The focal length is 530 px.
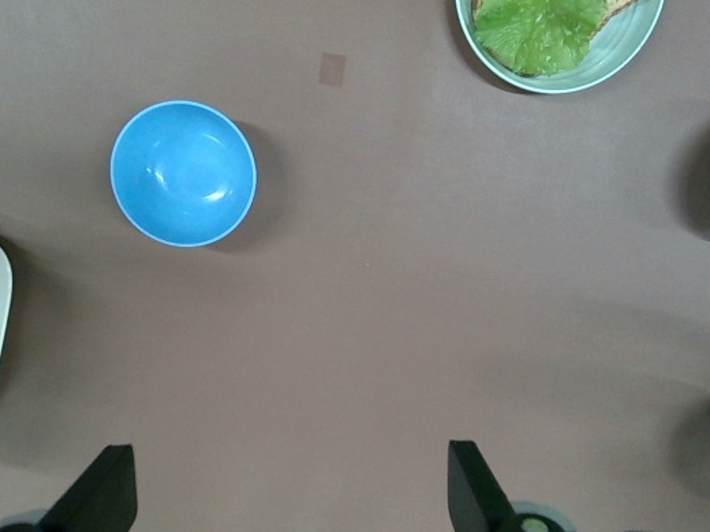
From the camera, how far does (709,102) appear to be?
0.549 m

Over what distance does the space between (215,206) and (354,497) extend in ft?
1.237

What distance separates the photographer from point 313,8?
1.654 ft

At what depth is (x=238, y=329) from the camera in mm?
576

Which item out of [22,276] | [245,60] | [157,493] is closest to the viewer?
[245,60]

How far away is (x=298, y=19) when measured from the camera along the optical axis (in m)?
0.506

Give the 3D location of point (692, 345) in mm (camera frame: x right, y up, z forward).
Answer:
(378, -89, 610)

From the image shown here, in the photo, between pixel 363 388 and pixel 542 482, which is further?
pixel 542 482

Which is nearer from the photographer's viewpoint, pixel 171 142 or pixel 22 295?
pixel 171 142

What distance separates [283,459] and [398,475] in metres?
0.136

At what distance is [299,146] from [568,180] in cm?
28.2

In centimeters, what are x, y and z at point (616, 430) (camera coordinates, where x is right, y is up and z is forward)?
(30.2, -19.0, 63.0)

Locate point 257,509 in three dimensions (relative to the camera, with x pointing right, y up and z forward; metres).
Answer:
(-0.117, -0.290, 0.629)

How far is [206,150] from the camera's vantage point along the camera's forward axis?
1.708 feet

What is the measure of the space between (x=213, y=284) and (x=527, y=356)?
35.6cm

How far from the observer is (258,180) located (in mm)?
541

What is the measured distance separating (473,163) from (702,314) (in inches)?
12.28

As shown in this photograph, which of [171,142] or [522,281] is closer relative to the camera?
[171,142]

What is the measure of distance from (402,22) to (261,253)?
27.1 centimetres

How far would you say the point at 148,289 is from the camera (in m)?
0.560

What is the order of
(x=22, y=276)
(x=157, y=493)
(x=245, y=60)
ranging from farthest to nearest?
1. (x=157, y=493)
2. (x=22, y=276)
3. (x=245, y=60)

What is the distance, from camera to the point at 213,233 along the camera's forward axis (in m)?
0.506

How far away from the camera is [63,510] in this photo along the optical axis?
113 mm
